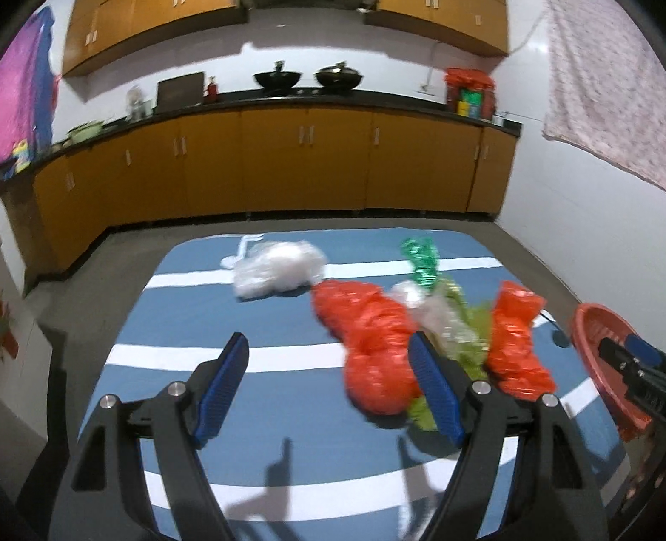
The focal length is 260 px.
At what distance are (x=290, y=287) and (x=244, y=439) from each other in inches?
6.78

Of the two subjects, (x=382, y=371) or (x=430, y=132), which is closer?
(x=382, y=371)

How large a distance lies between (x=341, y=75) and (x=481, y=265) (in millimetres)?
1442

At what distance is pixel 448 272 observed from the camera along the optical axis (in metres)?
0.343

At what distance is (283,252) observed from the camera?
28.2 centimetres

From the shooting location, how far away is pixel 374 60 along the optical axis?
146.7cm

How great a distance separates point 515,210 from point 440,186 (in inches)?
25.42

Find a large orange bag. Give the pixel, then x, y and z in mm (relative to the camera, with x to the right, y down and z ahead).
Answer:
(369,337), at (26, 47, 178)

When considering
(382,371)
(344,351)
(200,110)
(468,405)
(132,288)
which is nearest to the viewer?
(468,405)

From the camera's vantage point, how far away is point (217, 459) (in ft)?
0.457

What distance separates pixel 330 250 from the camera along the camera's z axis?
1.236ft

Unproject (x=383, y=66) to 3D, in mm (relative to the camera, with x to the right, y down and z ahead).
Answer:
(384, -1533, 1496)

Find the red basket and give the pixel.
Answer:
(595, 354)

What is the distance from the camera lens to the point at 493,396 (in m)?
0.064

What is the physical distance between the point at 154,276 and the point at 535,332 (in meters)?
0.512

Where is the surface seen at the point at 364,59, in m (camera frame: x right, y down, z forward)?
(0.240, -1.562, 1.455)

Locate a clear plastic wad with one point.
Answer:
[280,267]

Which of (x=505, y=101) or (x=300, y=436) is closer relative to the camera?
(x=300, y=436)

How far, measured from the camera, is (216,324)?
0.249 meters

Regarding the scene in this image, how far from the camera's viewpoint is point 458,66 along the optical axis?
148.7 centimetres
